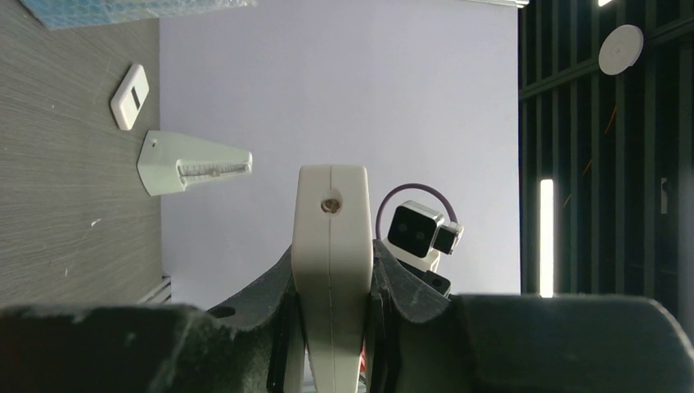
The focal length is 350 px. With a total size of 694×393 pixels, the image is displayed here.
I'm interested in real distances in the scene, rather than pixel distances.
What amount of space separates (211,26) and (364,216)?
88.4cm

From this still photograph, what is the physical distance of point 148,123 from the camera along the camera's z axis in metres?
0.70

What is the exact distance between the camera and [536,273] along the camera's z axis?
2616 millimetres

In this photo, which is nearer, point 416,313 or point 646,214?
point 416,313

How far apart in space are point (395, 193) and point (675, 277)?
1.86 metres

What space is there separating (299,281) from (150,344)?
64mm

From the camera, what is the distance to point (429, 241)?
0.32 metres

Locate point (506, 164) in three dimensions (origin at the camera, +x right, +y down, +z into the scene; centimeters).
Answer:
(44.8, -9.3, 98.5)

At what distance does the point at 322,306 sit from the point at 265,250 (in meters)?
0.78

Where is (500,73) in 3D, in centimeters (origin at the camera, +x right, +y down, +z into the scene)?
(42.6, -34.4, 97.5)

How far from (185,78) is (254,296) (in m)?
0.86

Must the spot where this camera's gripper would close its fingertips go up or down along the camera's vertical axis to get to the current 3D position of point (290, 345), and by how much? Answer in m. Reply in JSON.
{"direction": "down", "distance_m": 0.018}

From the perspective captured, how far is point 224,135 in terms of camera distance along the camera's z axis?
0.83m

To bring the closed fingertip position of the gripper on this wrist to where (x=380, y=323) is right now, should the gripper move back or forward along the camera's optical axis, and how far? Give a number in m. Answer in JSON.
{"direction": "back", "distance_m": 0.067}

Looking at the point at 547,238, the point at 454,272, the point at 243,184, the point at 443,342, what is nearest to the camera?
the point at 443,342

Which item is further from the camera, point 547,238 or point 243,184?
point 547,238

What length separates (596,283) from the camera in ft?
7.00

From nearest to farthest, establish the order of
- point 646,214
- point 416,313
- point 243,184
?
1. point 416,313
2. point 243,184
3. point 646,214

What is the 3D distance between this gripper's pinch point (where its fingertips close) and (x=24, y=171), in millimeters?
384

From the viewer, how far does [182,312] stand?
1.39 inches

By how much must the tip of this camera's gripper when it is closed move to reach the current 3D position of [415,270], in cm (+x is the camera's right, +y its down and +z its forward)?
(6.7, 5.0, 18.2)

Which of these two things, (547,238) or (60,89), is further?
(547,238)

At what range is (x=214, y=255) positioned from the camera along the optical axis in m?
0.83

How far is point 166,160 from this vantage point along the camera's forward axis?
2.153ft

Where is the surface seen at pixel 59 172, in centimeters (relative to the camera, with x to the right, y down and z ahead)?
(-33.7, -2.9, 41.0)

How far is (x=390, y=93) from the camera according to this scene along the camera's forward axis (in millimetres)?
911

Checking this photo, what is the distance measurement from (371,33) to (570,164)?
1948 millimetres
